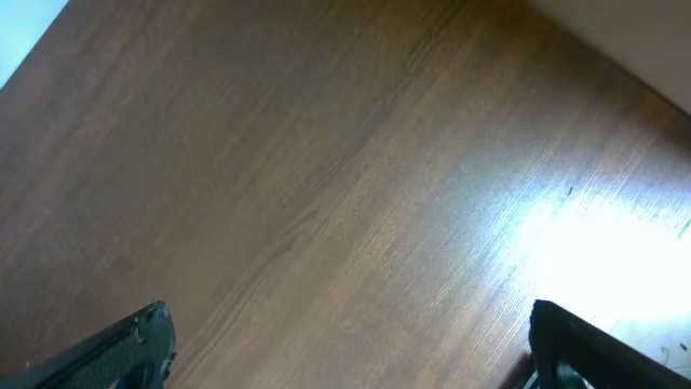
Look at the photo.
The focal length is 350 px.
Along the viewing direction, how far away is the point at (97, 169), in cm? 44.6
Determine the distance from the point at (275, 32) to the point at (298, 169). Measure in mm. 178
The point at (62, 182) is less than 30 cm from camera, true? no
